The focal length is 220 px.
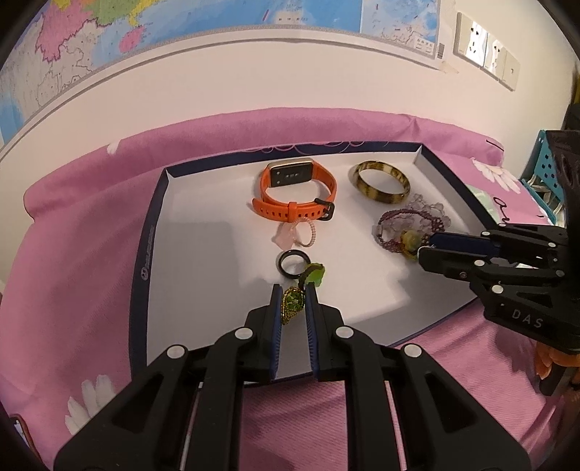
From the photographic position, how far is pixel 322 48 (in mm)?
200

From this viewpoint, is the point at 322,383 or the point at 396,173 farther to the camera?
the point at 396,173

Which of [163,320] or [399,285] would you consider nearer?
[163,320]

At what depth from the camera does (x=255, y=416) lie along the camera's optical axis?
0.295 ft

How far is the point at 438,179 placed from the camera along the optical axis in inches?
8.58

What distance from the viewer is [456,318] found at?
0.12m

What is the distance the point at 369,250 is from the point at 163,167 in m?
0.22

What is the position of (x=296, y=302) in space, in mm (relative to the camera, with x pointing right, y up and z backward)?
(3, -41, -128)

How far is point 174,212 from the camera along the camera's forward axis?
17.7cm

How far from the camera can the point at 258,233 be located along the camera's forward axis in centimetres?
16.9

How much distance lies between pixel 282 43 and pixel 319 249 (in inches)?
9.29

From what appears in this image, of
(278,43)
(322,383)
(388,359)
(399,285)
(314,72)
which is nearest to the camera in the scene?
(388,359)

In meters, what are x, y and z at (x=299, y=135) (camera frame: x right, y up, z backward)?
(0.010, 0.124, -0.262)

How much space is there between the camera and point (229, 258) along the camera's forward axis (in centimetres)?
15.3

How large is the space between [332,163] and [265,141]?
0.09 meters

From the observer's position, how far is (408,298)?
0.451ft

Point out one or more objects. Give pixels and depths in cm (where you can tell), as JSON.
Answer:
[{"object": "pink charm", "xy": [290, 234], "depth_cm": 16.5}, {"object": "green-stoned ring", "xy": [291, 302]}, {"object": "orange watch", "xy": [295, 194], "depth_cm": 19.8}, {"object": "brown bangle", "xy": [378, 181]}, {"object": "blue perforated crate", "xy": [543, 170]}]

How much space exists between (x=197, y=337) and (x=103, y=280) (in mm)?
105
